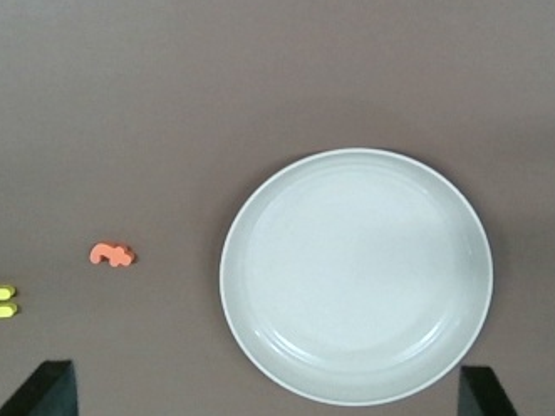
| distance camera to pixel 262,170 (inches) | 19 |
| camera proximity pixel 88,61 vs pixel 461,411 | pixel 461,411 |
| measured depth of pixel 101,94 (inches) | 19 |
